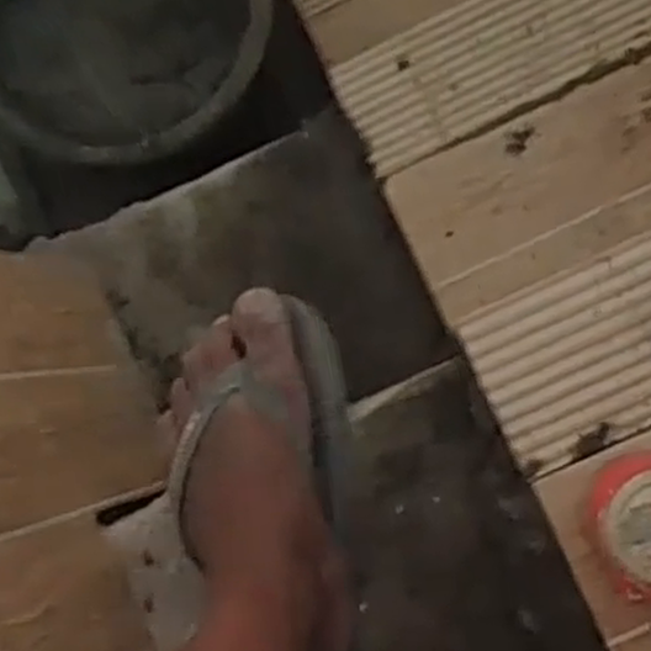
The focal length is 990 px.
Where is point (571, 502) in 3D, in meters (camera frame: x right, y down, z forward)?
(0.138, 0.099, 0.542)

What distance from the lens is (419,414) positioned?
0.613 metres

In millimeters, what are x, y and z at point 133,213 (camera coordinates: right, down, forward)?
(-164, -95, 869)

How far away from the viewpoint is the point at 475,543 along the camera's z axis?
2.013 ft

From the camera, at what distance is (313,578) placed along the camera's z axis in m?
0.559

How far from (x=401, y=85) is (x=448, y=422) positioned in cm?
31.9

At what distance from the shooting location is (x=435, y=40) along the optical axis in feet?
2.625

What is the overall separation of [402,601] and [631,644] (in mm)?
147

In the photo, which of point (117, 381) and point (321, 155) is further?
point (321, 155)

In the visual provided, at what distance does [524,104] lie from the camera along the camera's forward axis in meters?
0.780

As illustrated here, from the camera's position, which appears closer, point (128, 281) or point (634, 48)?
point (634, 48)

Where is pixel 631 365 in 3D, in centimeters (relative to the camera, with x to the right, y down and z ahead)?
(17.1, 2.2, 54.0)

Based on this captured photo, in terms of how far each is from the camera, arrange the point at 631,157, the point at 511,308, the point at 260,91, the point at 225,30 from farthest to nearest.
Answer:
the point at 260,91, the point at 225,30, the point at 631,157, the point at 511,308

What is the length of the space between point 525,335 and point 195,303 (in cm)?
39.7

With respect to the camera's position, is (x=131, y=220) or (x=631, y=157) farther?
(x=131, y=220)

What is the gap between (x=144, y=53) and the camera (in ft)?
3.191

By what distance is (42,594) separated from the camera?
565 mm

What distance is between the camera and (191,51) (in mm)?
981

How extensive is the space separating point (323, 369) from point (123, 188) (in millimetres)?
614

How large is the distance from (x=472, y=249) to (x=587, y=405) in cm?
26.1

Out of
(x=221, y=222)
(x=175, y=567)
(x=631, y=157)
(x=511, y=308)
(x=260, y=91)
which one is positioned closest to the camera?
(x=511, y=308)

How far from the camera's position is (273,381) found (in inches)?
23.46

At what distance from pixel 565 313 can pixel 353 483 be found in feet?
0.554
